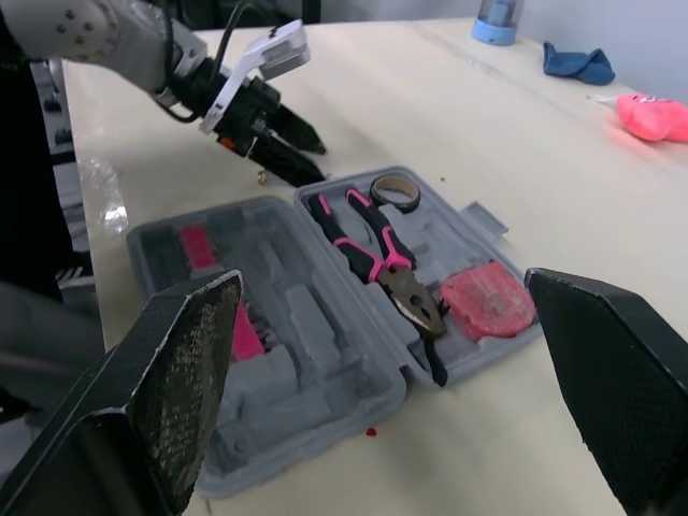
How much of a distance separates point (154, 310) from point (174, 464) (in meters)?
0.024

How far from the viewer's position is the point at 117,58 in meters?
0.313

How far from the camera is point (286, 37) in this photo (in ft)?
1.039

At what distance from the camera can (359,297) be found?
279 millimetres

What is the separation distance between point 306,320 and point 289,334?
0.014 m

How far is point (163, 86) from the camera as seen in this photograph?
0.340 meters

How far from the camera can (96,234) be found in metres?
0.327

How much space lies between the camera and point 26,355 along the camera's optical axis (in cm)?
36.3

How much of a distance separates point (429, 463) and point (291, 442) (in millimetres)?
75

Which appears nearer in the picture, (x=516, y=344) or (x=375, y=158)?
(x=516, y=344)

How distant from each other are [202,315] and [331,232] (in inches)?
9.71

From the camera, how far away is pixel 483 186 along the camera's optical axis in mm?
414

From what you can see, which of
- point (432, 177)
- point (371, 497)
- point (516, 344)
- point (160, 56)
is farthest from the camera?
point (432, 177)

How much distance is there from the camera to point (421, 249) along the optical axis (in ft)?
1.060

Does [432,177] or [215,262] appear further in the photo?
[432,177]

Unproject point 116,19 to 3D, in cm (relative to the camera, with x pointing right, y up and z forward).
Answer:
(-15.8, 16.4, 29.3)

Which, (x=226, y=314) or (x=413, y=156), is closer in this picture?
(x=226, y=314)

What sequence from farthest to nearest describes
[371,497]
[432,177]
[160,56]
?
[432,177], [160,56], [371,497]

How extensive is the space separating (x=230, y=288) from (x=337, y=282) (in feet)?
0.632

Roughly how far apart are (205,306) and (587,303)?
0.231 feet

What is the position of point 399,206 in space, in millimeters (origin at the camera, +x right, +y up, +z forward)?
(46, 41, 351)

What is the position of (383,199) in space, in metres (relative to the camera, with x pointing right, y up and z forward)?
(0.033, 0.048, 0.357)

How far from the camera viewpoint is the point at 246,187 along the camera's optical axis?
38.0 cm
